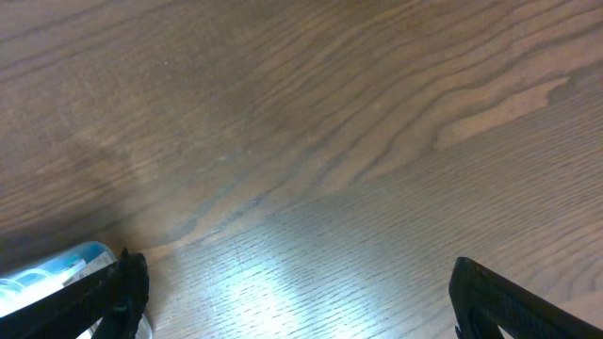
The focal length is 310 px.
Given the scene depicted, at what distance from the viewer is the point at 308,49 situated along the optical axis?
0.251 meters

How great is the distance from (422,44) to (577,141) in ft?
0.526

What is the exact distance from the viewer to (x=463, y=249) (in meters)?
0.276

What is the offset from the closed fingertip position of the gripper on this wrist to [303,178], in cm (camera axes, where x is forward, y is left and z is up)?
(17.1, -0.5, 2.6)

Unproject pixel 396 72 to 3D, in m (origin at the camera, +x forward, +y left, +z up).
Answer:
(0.254, -0.081, 0.080)

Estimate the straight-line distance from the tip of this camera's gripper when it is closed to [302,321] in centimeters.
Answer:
21.9

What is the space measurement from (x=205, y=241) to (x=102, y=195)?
99 millimetres

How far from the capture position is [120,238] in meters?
0.273

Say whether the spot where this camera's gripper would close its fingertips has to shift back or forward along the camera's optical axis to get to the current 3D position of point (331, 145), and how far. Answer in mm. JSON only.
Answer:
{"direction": "forward", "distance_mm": 167}

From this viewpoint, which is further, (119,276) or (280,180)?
(280,180)

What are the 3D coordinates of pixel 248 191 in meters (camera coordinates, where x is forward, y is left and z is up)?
(0.267, 0.044, -0.020)

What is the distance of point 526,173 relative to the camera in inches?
10.48

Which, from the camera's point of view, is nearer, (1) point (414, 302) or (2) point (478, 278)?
(2) point (478, 278)

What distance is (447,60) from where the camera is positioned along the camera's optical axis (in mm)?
253

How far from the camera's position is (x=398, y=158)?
0.264 m

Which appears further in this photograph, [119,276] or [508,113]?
[508,113]

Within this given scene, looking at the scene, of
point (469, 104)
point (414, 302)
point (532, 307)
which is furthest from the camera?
point (414, 302)

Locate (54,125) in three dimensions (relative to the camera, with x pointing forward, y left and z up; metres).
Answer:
(0.258, 0.208, 0.036)

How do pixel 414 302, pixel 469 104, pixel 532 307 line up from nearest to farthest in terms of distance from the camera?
1. pixel 532 307
2. pixel 469 104
3. pixel 414 302

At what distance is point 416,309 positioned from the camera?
284 mm

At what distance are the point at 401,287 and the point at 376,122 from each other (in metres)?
0.153

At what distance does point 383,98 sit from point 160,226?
8.83 inches

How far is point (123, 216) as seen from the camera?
27.0 cm

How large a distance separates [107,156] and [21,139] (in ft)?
0.244

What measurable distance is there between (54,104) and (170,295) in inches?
7.64

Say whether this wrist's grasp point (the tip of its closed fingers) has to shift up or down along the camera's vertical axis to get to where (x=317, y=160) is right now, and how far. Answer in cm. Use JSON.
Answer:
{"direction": "up", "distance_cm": 4.2}

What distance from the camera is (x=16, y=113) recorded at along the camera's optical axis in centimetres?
25.6
